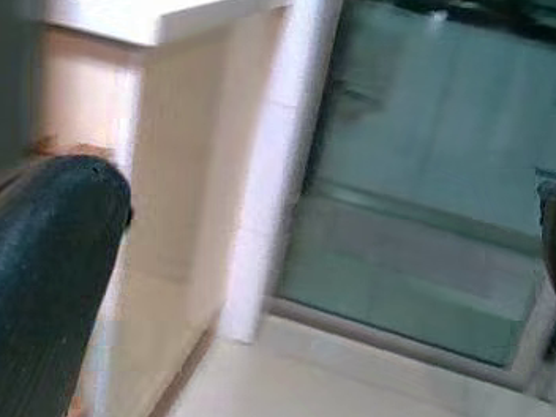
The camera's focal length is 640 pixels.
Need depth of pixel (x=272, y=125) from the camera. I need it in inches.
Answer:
44.3 in
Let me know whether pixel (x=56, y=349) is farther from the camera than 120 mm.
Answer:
no
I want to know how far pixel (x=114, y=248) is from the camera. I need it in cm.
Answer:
9.8 cm
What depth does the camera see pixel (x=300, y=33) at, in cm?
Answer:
107.0 cm
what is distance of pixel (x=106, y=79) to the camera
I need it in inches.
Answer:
26.8 in
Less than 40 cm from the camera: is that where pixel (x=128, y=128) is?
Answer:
no
